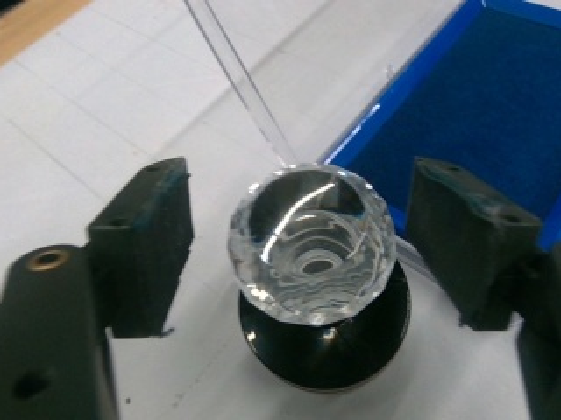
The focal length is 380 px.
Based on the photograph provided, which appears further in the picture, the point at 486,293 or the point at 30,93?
the point at 30,93

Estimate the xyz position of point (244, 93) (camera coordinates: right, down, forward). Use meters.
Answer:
(-0.019, -0.060, 0.196)

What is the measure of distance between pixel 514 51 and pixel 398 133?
0.067 meters

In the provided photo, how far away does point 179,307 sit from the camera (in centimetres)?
14.6

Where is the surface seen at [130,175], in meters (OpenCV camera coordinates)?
(-0.072, -0.016, 0.182)

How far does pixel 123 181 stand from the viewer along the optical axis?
0.181 m

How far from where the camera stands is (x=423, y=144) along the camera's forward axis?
0.483ft

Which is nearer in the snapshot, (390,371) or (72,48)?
(390,371)

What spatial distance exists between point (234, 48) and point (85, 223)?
12.4cm

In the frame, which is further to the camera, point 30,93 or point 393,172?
point 30,93

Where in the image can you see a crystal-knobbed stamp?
(312, 251)

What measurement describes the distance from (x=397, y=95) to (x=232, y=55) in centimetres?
10.1

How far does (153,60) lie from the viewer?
0.223 meters

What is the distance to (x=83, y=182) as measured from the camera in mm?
184

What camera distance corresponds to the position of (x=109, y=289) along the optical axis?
0.238 feet

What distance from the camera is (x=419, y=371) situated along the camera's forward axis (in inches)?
4.83

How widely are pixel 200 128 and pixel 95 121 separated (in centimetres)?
6.2

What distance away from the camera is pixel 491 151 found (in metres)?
0.141
